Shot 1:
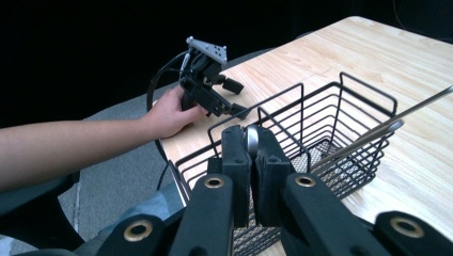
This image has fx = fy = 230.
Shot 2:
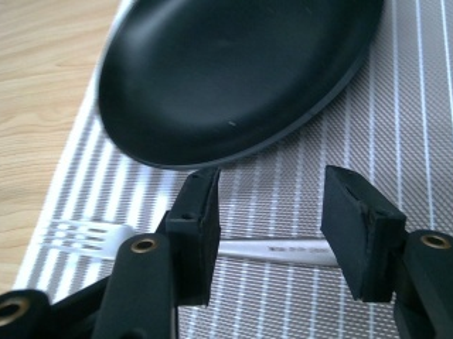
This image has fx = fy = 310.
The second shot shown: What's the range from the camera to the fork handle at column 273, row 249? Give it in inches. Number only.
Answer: 6.3
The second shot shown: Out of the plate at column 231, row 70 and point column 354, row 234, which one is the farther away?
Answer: plate at column 231, row 70
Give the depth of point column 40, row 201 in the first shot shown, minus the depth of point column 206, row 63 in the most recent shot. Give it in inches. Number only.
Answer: 6.5
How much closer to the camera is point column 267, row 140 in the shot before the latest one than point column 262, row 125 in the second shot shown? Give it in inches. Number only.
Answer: 3.4
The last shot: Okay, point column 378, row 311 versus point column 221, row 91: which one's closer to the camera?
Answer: point column 378, row 311
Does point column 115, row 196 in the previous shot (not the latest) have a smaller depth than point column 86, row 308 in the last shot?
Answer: nope
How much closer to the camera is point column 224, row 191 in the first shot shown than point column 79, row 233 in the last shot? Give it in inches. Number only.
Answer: 6.5
